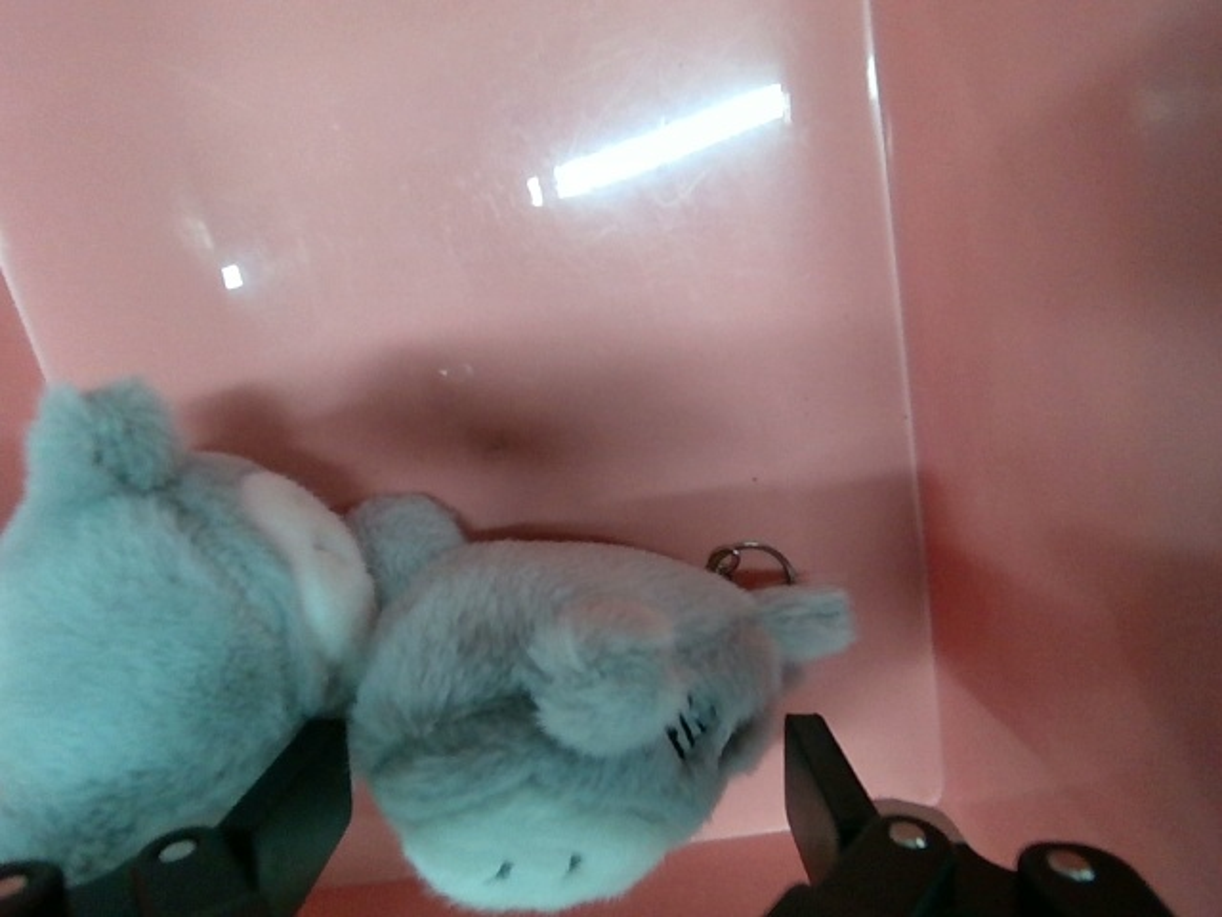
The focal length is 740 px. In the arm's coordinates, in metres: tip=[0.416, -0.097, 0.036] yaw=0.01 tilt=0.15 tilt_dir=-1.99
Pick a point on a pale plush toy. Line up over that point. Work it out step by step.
Pale plush toy: pixel (562, 705)
Spot straight below the gripper: (566, 730)
Error right in the picture ≈ 0.003 m
Error up in the picture ≈ 0.026 m
Picture right, in the arm's axes = (cos(yaw), sin(yaw)) = (cos(0.01), sin(0.01)) = (1.000, 0.010)
Picture up, in the arm's axes = (-sin(yaw), cos(yaw)) = (-0.010, 1.000)
Move = error right · picture right + error up · picture up = 0.003 · (1.000, 0.010) + 0.026 · (-0.010, 1.000) = (0.003, 0.026) m
Target = tip + move = (0.416, -0.097) + (0.003, 0.026) = (0.419, -0.071) m
Length of the move = √(0.003² + 0.026²) = 0.026 m
Already lined up (within 0.02 m)? 0.026 ≥ 0.02, so no
